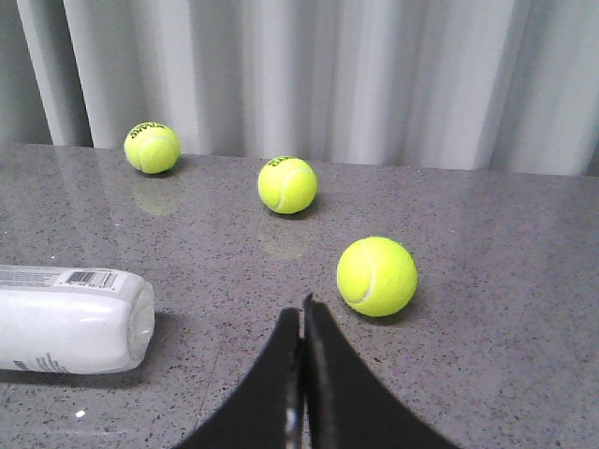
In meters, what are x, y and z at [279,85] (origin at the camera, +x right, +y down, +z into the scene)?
(-0.023, -0.174, 0.627)

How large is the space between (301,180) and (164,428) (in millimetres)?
287

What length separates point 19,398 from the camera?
0.32m

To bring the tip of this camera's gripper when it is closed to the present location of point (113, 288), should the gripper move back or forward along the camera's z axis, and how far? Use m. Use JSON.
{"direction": "forward", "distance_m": 0.199}

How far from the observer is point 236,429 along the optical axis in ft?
0.22

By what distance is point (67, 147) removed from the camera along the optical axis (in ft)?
2.24

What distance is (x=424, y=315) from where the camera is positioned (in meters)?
0.40

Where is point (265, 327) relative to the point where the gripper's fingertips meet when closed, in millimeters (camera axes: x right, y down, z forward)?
(-29, 63, 266)

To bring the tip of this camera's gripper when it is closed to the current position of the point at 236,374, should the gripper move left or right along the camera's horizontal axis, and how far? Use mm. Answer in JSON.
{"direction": "left", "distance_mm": 48}

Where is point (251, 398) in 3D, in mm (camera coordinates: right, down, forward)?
(-7, 30, 74)

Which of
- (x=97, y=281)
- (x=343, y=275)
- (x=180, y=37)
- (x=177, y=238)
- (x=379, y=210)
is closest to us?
(x=97, y=281)

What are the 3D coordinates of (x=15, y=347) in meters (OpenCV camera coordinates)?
(-0.183, 0.087, 0.303)

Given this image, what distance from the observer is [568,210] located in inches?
22.45

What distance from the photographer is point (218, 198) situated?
565mm

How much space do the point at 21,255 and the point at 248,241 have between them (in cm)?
22.2

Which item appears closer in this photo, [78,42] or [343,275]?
[343,275]

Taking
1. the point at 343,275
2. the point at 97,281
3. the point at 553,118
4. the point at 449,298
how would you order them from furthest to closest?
1. the point at 553,118
2. the point at 449,298
3. the point at 343,275
4. the point at 97,281

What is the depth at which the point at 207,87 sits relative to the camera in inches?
24.92

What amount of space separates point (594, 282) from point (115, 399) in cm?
43.7

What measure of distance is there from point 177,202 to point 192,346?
0.765ft

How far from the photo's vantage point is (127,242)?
1.577 feet

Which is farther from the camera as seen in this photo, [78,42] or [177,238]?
[78,42]

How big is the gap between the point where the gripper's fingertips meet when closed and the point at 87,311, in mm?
234

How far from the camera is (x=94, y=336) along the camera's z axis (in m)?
0.30

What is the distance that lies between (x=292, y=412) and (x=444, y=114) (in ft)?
2.10

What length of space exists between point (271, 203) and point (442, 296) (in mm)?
206

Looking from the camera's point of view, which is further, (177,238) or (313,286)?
(177,238)
